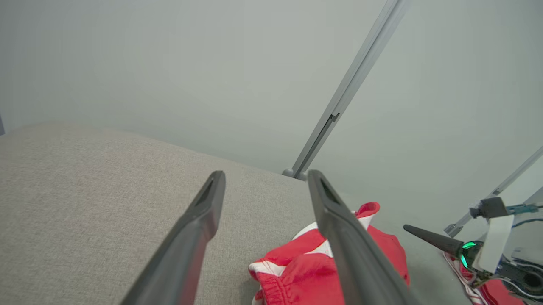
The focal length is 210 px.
Need the farther of the point at (314, 45) and the point at (305, 230) from the camera.
the point at (314, 45)
The point at (365, 128) — depth, in cm?
76.8 cm
Of the point at (198, 60) and the point at (345, 90), which lies nearer to the camera?
the point at (198, 60)
Tell me the distance from the camera to the point at (258, 92). (in cm)
64.2 cm
What's the range from the camera to the point at (494, 21), in cm?
60.6 cm
how far apart the point at (314, 45) and the point at (494, 21)
(in cm)
59.2 cm
